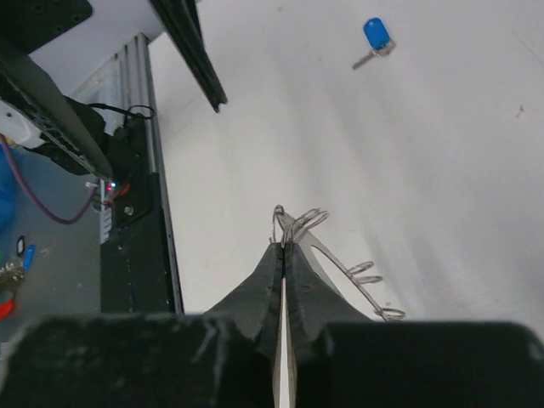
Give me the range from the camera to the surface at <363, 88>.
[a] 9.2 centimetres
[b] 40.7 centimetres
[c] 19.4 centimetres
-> [b]
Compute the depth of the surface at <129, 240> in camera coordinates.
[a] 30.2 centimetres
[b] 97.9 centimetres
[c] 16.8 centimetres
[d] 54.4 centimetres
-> [d]
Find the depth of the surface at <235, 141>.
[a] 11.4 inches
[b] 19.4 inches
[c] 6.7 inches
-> [b]
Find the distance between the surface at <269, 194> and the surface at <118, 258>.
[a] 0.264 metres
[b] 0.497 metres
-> [a]
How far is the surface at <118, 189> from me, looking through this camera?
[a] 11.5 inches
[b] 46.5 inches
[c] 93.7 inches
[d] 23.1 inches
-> [d]
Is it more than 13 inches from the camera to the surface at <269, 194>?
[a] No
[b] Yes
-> [b]
